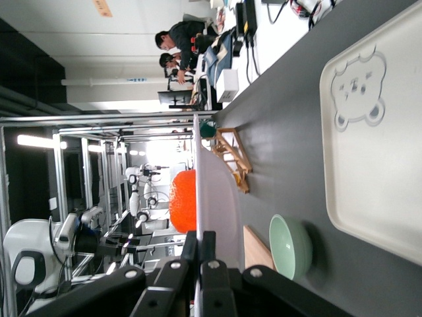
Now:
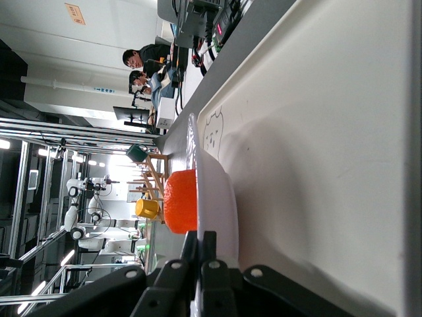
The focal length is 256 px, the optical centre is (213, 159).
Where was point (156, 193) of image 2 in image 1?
[233, 165]
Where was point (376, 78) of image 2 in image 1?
out of view
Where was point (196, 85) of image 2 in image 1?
[282, 44]
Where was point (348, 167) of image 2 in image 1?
out of view
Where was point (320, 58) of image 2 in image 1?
out of view
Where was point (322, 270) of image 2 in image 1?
out of view
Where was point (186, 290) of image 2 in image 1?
on the gripper
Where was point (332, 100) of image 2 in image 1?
out of view
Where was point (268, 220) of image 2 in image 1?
out of view
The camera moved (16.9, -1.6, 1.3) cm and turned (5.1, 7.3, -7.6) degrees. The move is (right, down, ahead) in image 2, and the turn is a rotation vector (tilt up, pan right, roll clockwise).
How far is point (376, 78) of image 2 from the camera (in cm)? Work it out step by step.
Same point in image 1: out of view, so can't triangulate
Depth: about 10.7 cm
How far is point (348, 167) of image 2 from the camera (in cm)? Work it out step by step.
Same point in image 1: out of view, so can't triangulate
Depth: about 11.8 cm
